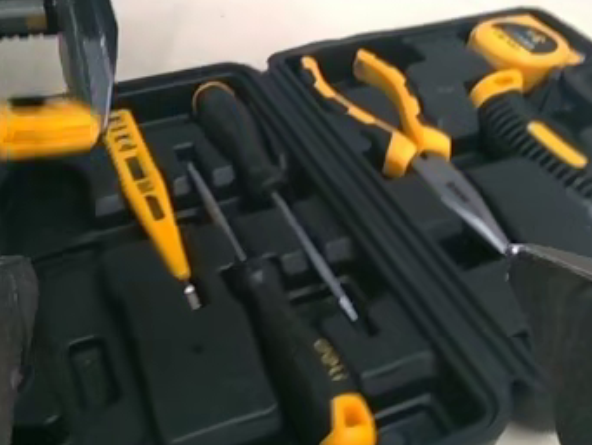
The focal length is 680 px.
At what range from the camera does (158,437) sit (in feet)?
0.689

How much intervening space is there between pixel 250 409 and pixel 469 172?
0.154 meters

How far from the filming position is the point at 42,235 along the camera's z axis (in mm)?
264

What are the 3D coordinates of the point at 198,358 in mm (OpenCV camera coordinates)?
(-33, 45, 229)

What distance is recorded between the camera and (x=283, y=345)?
0.233 m

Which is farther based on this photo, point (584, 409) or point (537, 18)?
point (537, 18)

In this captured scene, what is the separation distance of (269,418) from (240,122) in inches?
5.84

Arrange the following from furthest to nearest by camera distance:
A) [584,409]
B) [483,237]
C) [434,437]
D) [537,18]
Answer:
[537,18], [483,237], [434,437], [584,409]

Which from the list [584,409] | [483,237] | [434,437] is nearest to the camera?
[584,409]

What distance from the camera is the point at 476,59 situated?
15.04 inches

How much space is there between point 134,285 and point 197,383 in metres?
0.047

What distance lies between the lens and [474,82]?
370 millimetres

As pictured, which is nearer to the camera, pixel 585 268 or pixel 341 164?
pixel 585 268

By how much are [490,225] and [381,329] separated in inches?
2.95

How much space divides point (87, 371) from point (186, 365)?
34 millimetres

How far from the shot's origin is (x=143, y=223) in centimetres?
27.5

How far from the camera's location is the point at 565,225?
0.961 ft

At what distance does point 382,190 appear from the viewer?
0.289 m

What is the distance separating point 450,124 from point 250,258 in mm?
132

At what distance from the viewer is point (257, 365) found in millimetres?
230

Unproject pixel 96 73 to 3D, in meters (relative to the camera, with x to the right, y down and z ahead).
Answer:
(-0.070, -0.052, 0.231)

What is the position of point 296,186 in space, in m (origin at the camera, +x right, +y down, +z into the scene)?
(-0.001, -0.017, 0.306)
